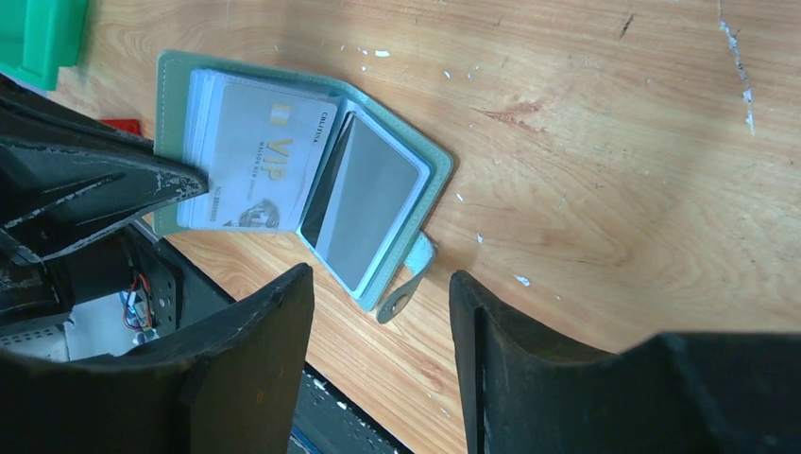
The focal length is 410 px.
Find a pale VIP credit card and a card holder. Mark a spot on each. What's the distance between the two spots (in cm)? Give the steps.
Pale VIP credit card: at (268, 128), depth ≈ 19.6 cm
Card holder: at (410, 250), depth ≈ 20.8 cm
Offset in the image plane ≈ 9.1 cm
Depth offset = 20.8 - 19.6 = 1.2 cm
Distance = sqrt(offset in the image plane^2 + depth offset^2) = sqrt(9.1^2 + 1.2^2) = 9.2 cm
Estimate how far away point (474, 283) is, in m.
0.121
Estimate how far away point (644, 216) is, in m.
0.144
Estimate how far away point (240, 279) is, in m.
0.321
